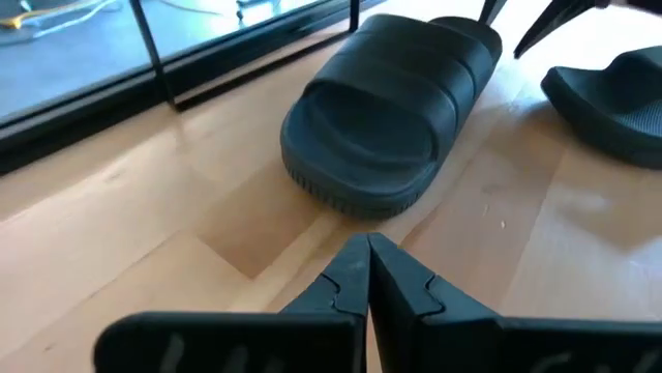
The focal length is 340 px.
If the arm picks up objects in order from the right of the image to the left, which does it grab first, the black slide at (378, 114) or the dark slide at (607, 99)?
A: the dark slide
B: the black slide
A

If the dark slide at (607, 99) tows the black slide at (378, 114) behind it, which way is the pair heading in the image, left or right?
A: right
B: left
A

